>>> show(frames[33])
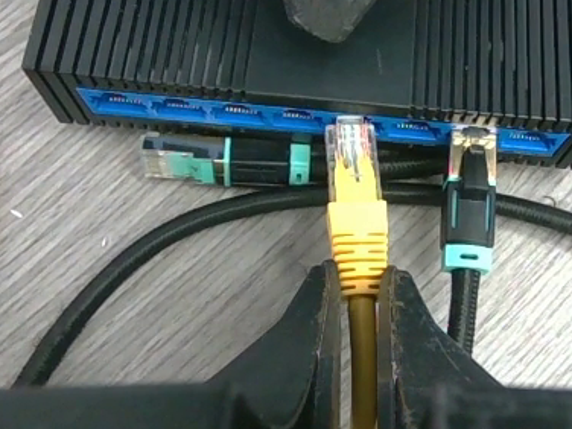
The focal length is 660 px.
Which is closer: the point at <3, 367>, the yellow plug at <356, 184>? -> The yellow plug at <356, 184> is closest.
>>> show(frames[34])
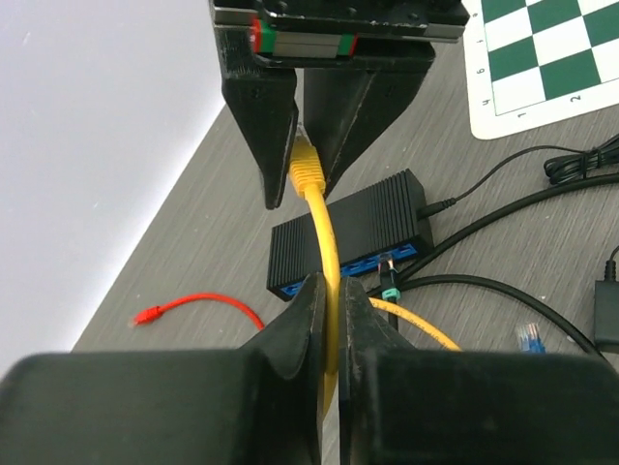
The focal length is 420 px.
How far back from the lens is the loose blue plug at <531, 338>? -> It's roughly 23.9 cm from the lens.
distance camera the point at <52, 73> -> About 49.3 cm from the camera.
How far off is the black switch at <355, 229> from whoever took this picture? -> I'd say 32.7 cm.
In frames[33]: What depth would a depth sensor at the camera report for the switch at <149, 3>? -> 16.1 cm, roughly.
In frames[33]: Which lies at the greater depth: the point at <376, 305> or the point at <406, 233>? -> I'd go with the point at <406, 233>.
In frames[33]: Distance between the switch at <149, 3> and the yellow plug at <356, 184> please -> ~6.6 cm
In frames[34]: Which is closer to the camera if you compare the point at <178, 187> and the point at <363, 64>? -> Should be the point at <363, 64>.
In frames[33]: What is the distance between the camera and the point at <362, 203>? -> Depth: 14.5 cm.
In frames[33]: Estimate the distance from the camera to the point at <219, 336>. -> Around 17.6 cm.
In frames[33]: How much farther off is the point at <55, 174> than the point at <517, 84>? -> About 3.4 cm.
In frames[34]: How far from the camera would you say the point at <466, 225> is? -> Roughly 30.6 cm from the viewpoint.
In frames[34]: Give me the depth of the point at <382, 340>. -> It's roughly 8.7 cm from the lens.
